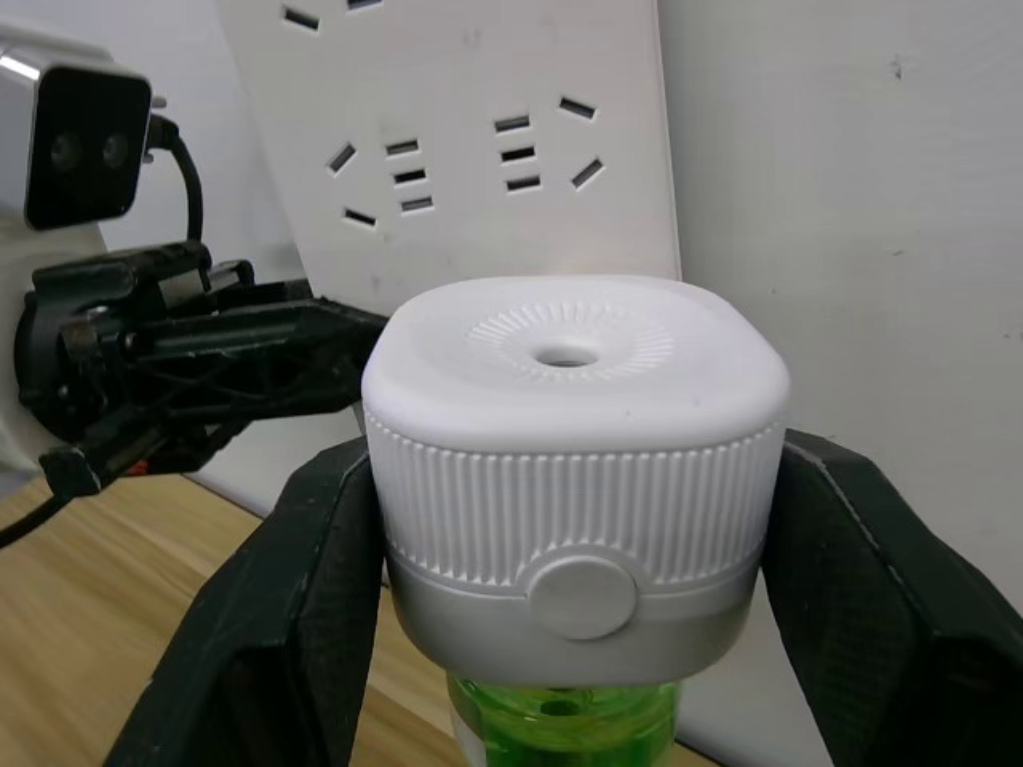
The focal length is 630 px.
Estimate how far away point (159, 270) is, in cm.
15.2
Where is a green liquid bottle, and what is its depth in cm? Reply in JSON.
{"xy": [605, 726], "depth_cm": 9.3}
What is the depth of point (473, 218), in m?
0.131
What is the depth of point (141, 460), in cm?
15.0
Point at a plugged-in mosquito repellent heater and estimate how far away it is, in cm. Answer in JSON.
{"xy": [577, 432], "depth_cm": 6.7}
